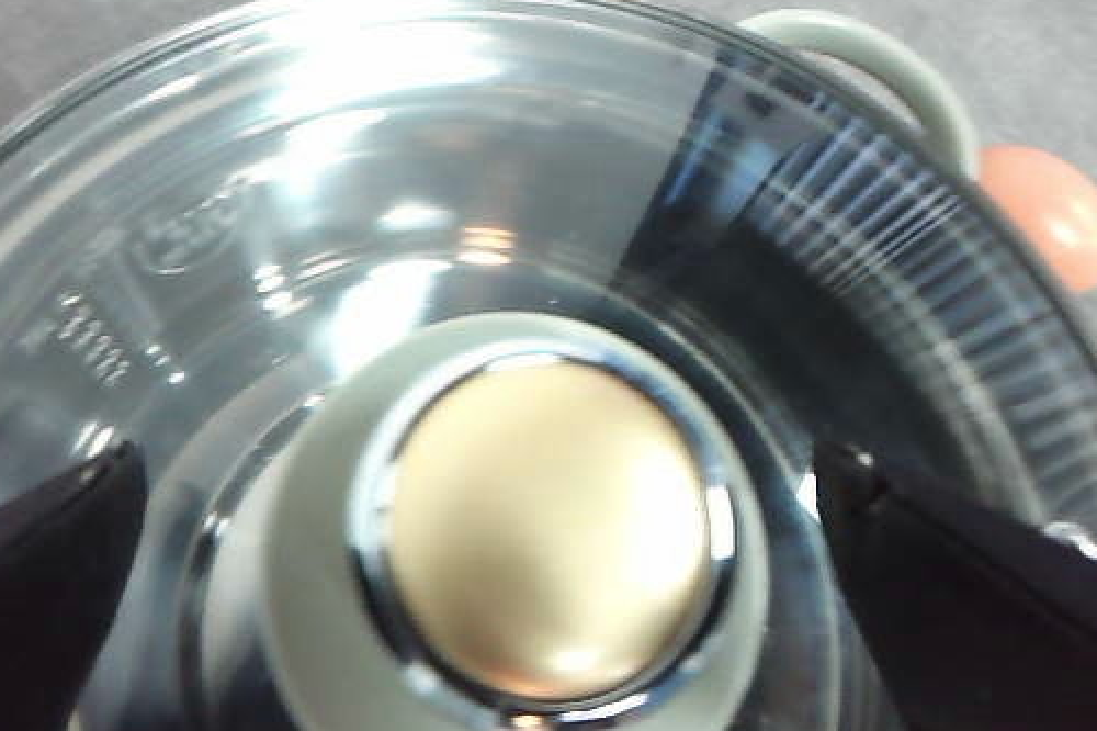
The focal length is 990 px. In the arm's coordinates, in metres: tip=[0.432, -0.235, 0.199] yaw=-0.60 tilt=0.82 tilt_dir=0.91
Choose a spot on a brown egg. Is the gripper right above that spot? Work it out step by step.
Brown egg: at (1052, 200)
Going straight down, the gripper lands at: (480, 468)
Offset right in the image ≈ 0.196 m
Offset up in the image ≈ 0.129 m
Image right, in the arm's axes = (cos(yaw), sin(yaw)) = (cos(-0.60), sin(-0.60)) = (0.825, -0.565)
Image up, in the arm's axes = (-sin(yaw), cos(yaw)) = (0.565, 0.825)
Move = offset right × image right + offset up × image up = 0.196 × (0.825, -0.565) + 0.129 × (0.565, 0.825) = (0.235, -0.004) m
Goal = tip + move = (0.432, -0.235) + (0.235, -0.004) = (0.667, -0.239) m
Distance to move = √(0.235² + (-0.004)²) = 0.235 m
Lined up (within 0.02 m)? 0.235 ≥ 0.02, so no
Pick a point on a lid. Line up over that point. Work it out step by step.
Lid: at (325, 172)
Going straight down, the gripper lands at: (480, 468)
Offset right in the image ≈ -0.030 m
Offset up in the image ≈ 0.083 m
Image right, in the arm's axes = (cos(yaw), sin(yaw)) = (cos(-0.60), sin(-0.60)) = (0.825, -0.565)
Image up, in the arm's axes = (-sin(yaw), cos(yaw)) = (0.565, 0.825)
Move = offset right × image right + offset up × image up = -0.030 × (0.825, -0.565) + 0.083 × (0.565, 0.825) = (0.022, 0.085) m
Goal = tip + move = (0.432, -0.235) + (0.022, 0.085) = (0.454, -0.150) m
Distance to move = √(0.022² + 0.085²) = 0.088 m
Lined up already (within 0.02 m)? 0.088 ≥ 0.02, so no
